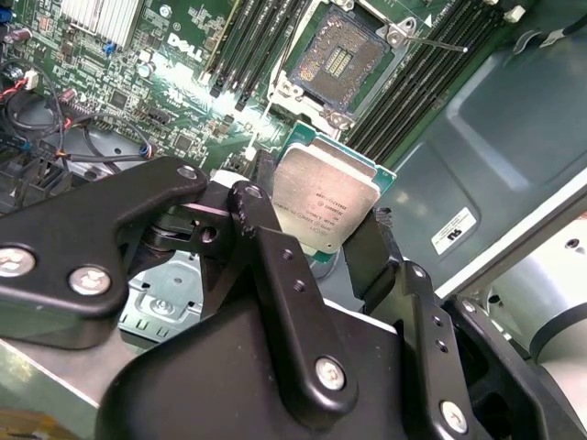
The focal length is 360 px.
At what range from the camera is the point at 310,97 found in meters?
0.278

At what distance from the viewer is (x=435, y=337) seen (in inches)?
3.49

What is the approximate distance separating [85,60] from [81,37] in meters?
0.016

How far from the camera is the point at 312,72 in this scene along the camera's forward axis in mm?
269

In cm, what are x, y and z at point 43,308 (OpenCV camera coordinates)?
(-3.8, 1.4, 5.5)

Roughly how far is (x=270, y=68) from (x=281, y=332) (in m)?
0.241

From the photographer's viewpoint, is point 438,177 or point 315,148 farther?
point 438,177

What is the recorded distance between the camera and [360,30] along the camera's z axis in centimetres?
25.2

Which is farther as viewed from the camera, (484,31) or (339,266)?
(339,266)

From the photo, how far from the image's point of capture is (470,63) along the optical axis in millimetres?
265

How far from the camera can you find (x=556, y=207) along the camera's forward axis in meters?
0.161

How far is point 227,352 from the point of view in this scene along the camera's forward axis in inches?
2.57

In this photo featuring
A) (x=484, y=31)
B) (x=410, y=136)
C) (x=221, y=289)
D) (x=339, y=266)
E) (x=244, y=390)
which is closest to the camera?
(x=244, y=390)

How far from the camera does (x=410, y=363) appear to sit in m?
0.082

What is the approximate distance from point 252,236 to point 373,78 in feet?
0.729

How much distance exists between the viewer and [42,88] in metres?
0.280

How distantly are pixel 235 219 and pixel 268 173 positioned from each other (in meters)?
0.035

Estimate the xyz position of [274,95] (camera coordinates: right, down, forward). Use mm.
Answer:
(-13, -91, 269)

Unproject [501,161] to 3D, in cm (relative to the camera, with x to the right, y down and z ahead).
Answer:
(12.3, -3.3, 21.1)

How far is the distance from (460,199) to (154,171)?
191mm

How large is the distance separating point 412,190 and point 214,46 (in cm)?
18.2

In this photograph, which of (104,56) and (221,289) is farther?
(104,56)

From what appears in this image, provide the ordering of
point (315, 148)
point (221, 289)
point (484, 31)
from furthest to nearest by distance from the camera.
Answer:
point (484, 31), point (315, 148), point (221, 289)
